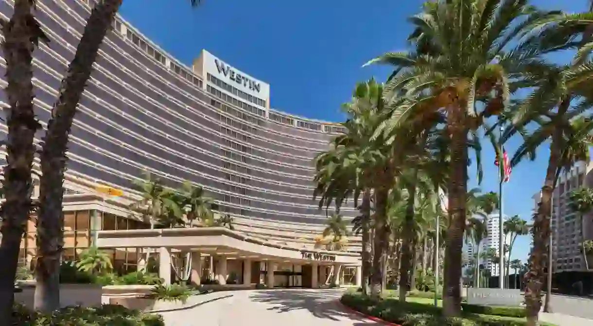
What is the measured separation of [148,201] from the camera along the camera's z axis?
188 feet

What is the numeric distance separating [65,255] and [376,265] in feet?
97.3

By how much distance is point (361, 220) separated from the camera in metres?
42.4

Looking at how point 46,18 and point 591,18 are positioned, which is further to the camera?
point 46,18

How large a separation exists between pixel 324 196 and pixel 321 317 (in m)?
15.0

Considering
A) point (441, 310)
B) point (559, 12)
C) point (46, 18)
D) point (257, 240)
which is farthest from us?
point (46, 18)

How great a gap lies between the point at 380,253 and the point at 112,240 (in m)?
25.5

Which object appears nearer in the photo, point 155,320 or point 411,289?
point 155,320

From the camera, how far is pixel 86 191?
5731 cm

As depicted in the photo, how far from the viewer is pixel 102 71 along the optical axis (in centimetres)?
7325

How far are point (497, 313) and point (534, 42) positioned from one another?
15.5 metres

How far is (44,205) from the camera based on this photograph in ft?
42.1

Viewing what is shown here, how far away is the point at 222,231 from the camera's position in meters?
41.1

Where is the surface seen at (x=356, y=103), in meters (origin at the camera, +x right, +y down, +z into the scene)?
(3.54, -3.52, 31.03)

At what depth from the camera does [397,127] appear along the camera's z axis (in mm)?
19906

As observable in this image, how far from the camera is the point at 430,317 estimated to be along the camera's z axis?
18.3 metres

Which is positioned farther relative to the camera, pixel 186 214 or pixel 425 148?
pixel 186 214

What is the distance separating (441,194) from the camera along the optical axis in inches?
1900

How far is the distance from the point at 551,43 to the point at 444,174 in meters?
10.8

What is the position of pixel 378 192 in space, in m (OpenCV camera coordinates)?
(4.49, 1.62, 28.69)

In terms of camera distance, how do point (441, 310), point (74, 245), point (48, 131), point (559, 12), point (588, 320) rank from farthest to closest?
1. point (74, 245)
2. point (588, 320)
3. point (441, 310)
4. point (559, 12)
5. point (48, 131)

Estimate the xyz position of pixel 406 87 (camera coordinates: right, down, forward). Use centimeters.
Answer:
(384, -264, 1834)

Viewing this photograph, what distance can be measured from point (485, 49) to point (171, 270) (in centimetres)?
4134
